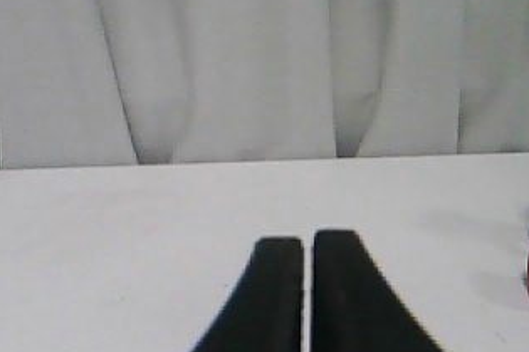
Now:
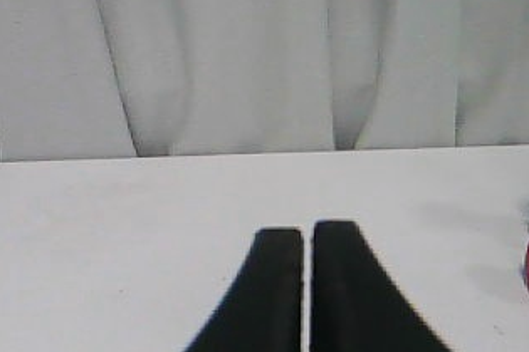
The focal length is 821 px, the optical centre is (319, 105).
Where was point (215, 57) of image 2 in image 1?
[217, 65]
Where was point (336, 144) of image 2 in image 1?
[338, 152]
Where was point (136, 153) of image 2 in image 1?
[138, 161]
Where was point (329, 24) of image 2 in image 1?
[331, 31]
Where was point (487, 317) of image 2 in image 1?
[489, 325]
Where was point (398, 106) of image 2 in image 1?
[400, 113]
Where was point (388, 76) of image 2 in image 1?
[390, 83]
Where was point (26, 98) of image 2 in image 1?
[27, 105]
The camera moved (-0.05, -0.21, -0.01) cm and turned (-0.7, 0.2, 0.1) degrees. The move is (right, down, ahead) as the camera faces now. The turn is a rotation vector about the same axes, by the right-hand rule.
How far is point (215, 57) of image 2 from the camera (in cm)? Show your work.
Match in image 1: (217, 65)
Lens distortion: small
Corrected for the turn = (217, 65) rotated by (0.7, -0.2, -0.1) degrees = (214, 55)
Parallax in y = 55 − 57 = -2 px, too small to triangulate
Depth by eye ≈ 67.3 cm
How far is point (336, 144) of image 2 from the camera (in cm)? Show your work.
Match in image 1: (338, 152)
Lens distortion: small
Corrected for the turn = (338, 152) rotated by (0.7, -0.2, -0.1) degrees = (335, 142)
Parallax in y = 142 − 144 = -2 px, too small to triangulate
Depth by eye ≈ 73.2 cm
